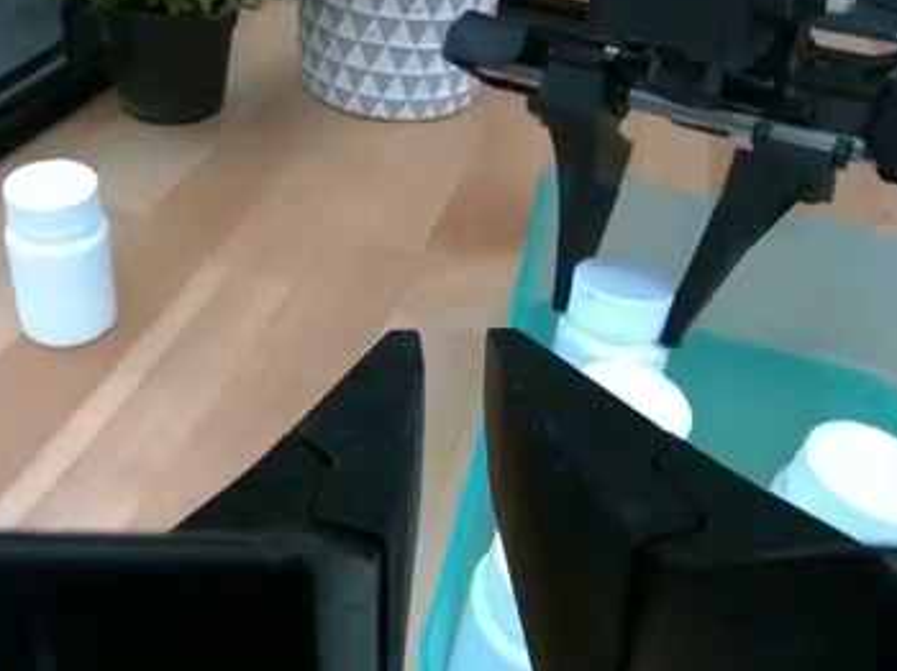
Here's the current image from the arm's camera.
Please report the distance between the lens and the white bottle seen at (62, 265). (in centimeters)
33.2 cm
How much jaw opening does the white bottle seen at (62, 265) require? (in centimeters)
3.9 cm
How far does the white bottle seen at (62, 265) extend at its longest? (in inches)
3.1 in
